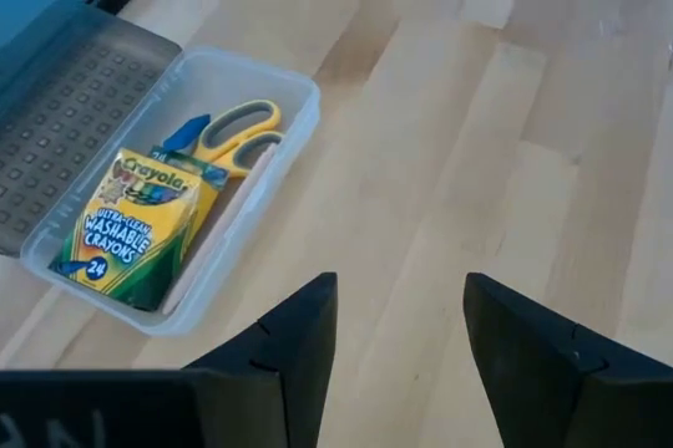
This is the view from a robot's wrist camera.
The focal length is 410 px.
**fingers to the yellow-handled scissors at column 229, row 154 how far
Tell me briefly.**
25.5 centimetres.

**What distance lies between the dotted grey lid and the tips of the gripper? Tell me briefly.**
About 38.2 centimetres.

**Left/right offset of the green-and-yellow crayon box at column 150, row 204 with respect to the end effector? Tell me briefly.**
Around 15.9 centimetres left.

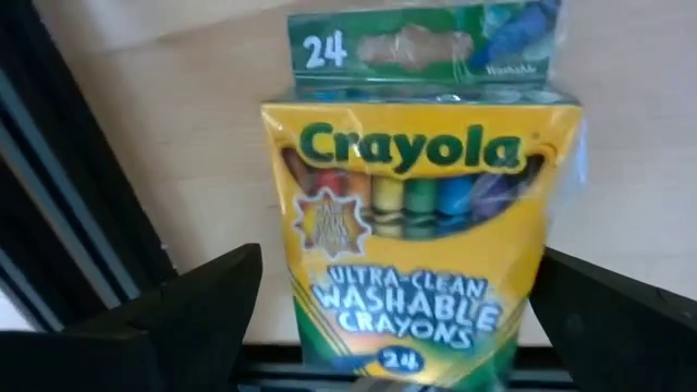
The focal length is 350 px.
**fingers to the green-and-yellow crayon box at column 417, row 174 how far
Tell me briefly.**
3.3 centimetres.

